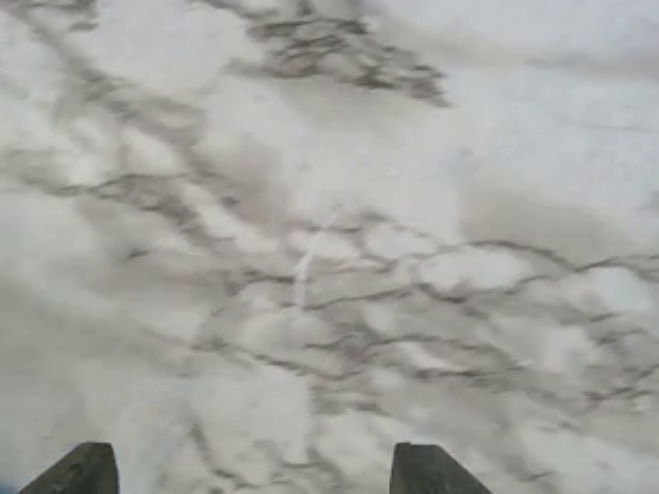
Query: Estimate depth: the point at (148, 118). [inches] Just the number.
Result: 12.5
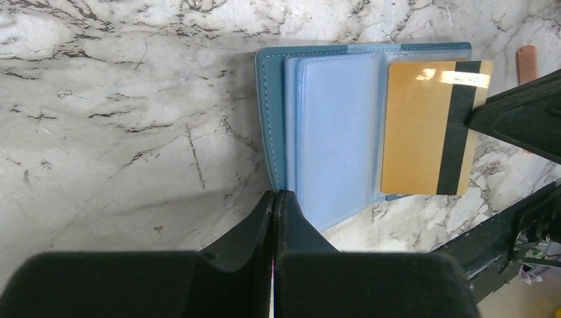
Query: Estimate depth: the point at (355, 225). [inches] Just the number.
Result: 8.4
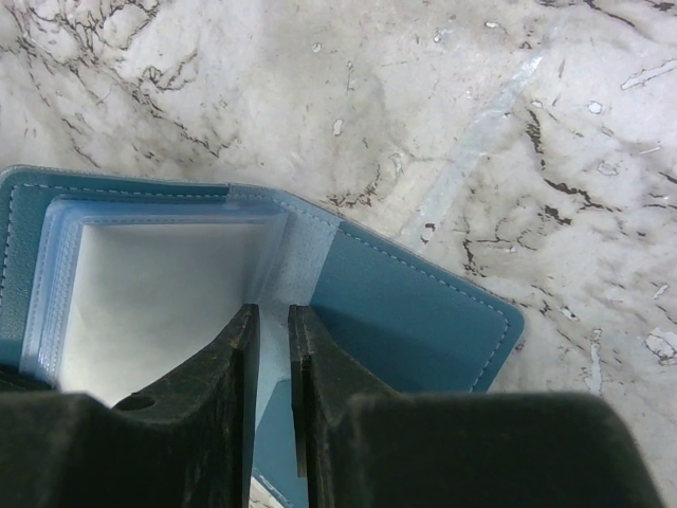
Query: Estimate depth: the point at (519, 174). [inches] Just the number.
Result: 4.7
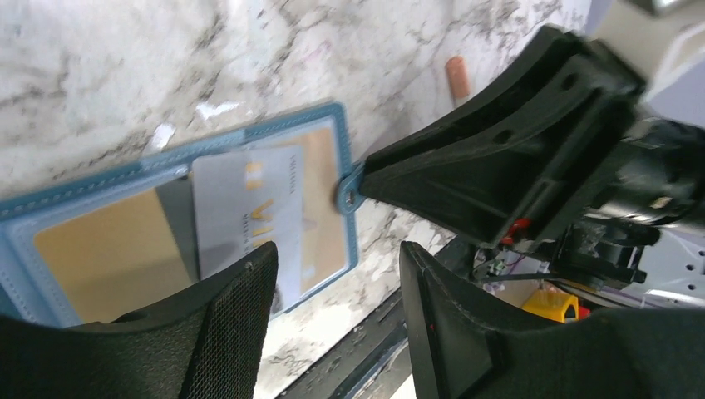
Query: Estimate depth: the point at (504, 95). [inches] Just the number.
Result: 7.1
